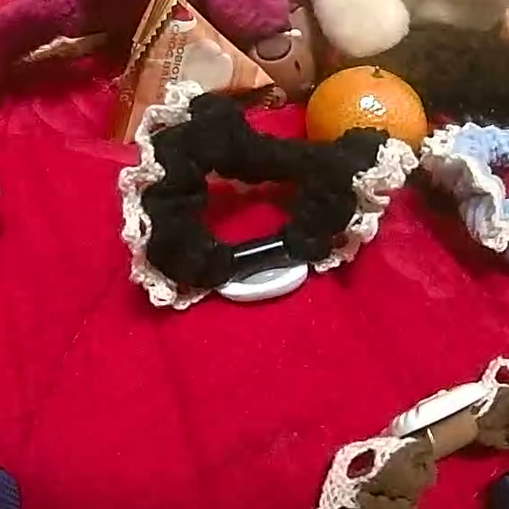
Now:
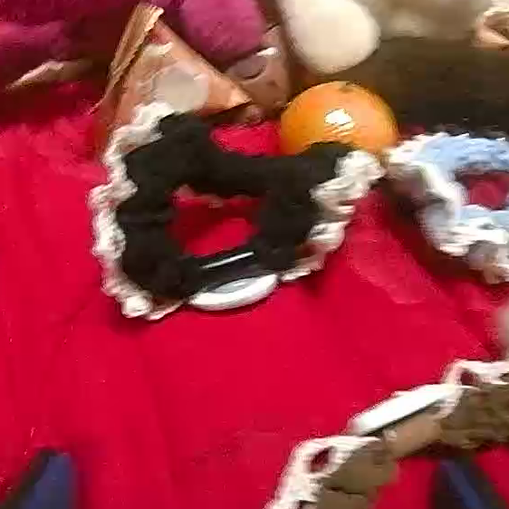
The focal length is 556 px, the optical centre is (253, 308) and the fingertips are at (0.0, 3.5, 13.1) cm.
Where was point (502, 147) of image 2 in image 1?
out of view
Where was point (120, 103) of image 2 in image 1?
[140, 81]
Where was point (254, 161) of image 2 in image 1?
[287, 145]
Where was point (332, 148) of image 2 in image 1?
[370, 134]
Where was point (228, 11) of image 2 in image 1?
out of view
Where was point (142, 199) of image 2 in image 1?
[171, 182]
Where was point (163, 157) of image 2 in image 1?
[195, 138]
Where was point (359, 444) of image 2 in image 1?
[399, 445]
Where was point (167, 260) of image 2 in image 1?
[195, 247]
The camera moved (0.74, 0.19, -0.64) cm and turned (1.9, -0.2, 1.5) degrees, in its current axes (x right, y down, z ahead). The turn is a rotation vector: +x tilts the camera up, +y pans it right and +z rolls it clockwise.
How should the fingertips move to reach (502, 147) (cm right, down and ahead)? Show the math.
In image 1: out of view, so can't triangulate
Depth ≈ 16.5 cm
Right of the camera ≈ 8.2 cm
Down from the camera ≈ -5.3 cm
Offset = (right, down, depth) - fingertips = (8.2, -5.3, 16.5) - (0.0, 3.5, 13.1) = (8.2, -8.8, 3.4) cm
Between the fingers? no
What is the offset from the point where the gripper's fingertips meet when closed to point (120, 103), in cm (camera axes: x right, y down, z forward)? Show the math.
In image 1: (140, 81)
Lens distortion: large, but it has little effect on this depth
Corrected for the turn = (140, 81) rotated by (-1.9, 0.2, -1.5) degrees = (138, 105)
Parallax in x = 138 - 120 = 18 px
Pixels from centre = 138 - 253 = -115 px
Depth = (focal length · move right - pixels from centre · move ahead) / parallax = (556 · 0.74 - (-115) · (-0.64)) / 18 = (411.44 - 73.6) / 18 = 337.84 / 18 = 18.8 cm
Right of the camera ≈ -4.8 cm
Down from the camera ≈ -7.4 cm
Offset = (right, down, depth) - fingertips = (-4.8, -7.4, 18.8) - (0.0, 3.5, 13.1) = (-4.8, -10.9, 5.7) cm
Between the fingers? no
